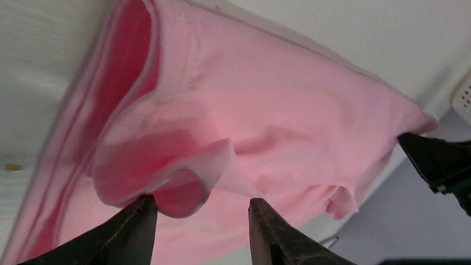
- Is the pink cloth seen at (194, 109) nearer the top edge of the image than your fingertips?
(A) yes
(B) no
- A
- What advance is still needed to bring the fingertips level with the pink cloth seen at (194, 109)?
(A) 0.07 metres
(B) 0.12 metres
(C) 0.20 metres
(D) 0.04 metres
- D
